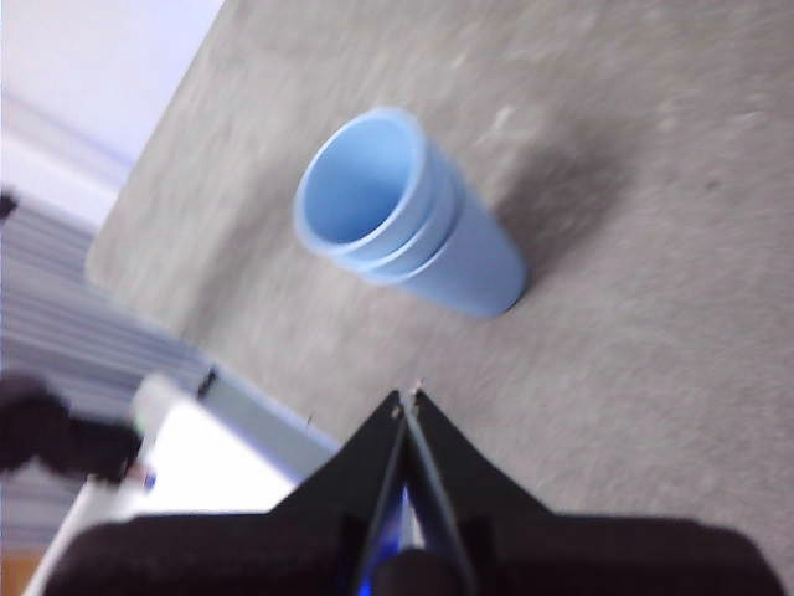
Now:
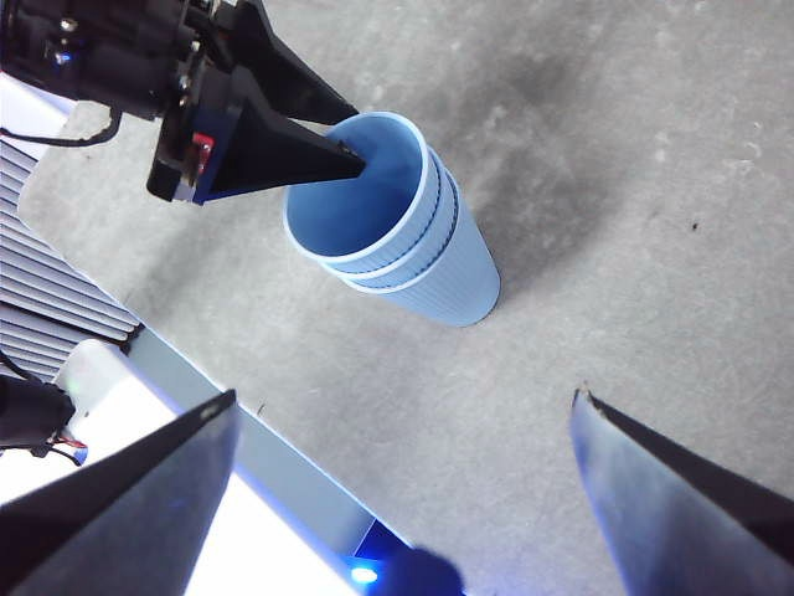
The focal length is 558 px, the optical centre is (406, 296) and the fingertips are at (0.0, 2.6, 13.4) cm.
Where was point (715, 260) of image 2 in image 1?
[738, 214]
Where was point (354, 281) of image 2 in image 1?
[372, 269]
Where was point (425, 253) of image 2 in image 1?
[434, 234]
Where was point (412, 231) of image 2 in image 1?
[417, 211]
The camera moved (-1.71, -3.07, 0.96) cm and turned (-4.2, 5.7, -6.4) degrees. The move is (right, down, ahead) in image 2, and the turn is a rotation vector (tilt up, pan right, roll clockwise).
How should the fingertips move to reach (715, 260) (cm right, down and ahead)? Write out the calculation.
Match in image 1: (738, 214)
Lens distortion: small
Without the rotation = (738, 214) rotated by (4.2, -5.7, 6.4) degrees = (679, 210)
Shift in y = 210 − 260 = -50 px
Pixels from centre = 210 − 296 = -86 px
Depth = (focal length × move down − pixels from centre × move ahead) / shift = (558 × (-3.07) − (-86) × 0.96) / (-50) = (-1713.06 − (-82.56)) / (-50) = -1630.5 / (-50) = 32.6 cm
Right of the camera ≈ 17.9 cm
Down from the camera ≈ -2.1 cm
Offset = (right, down, depth) − fingertips = (17.9, -2.1, 32.6) − (0.0, 2.6, 13.4) = (17.9, -4.7, 19.2) cm
Between the fingers? no
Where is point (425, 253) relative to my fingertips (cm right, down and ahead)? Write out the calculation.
Match in image 1: (434, 234)
Lens distortion: small
Without the rotation = (434, 234) rotated by (4.2, -5.7, 6.4) degrees = (388, 193)
Shift in y = 193 − 253 = -60 px
Pixels from centre = 193 − 296 = -103 px
Depth = (focal length × move down − pixels from centre × move ahead) / shift = (558 × (-3.07) − (-103) × 0.96) / (-60) = (-1713.06 − (-98.88)) / (-60) = -1614.18 / (-60) = 26.9 cm
Right of the camera = (x − centre x) × depth / focal length = (425 − 406) × 26.9 / 558 = 0.9 cm
Down from the camera = (y − centre y) × depth / focal length = (253 − 296) × 26.9 / 558 = -2.1 cm
Offset = (right, down, depth) − fingertips = (0.9, -2.1, 26.9) − (0.0, 2.6, 13.4) = (0.9, -4.7, 13.5) cm
Between the fingers? no
